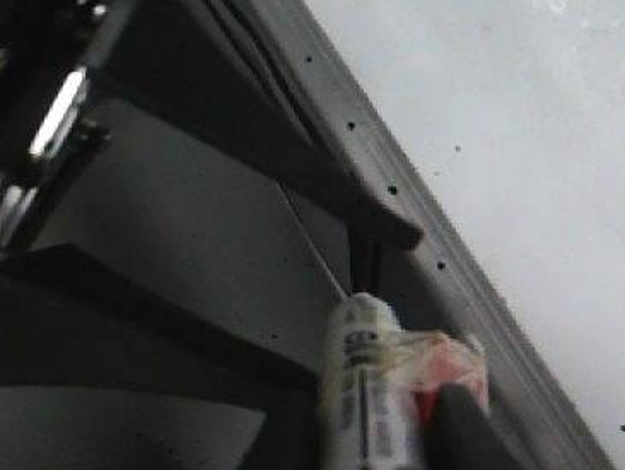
Looking at the spot at pixel (x=559, y=296) and the spot at pixel (x=55, y=255), the camera sits closer to the spot at pixel (x=55, y=255).
The spot at pixel (x=480, y=82) lies at roughly 26.8 cm from the camera.
The front-to-back separation from the spot at pixel (x=86, y=52) back to the spot at pixel (x=64, y=431) is 104.3 cm.
The camera is separated from the spot at pixel (x=499, y=320) by 26.1 cm.
In camera coordinates, the spot at pixel (x=523, y=424) has a depth of 25.2 cm.
The 3D distance between the spot at pixel (x=499, y=320) and the spot at pixel (x=559, y=296) comes to 2.1 cm.
Measured in 3D, the distance from the spot at pixel (x=523, y=424) to the spot at pixel (x=480, y=82) is 10.9 cm.
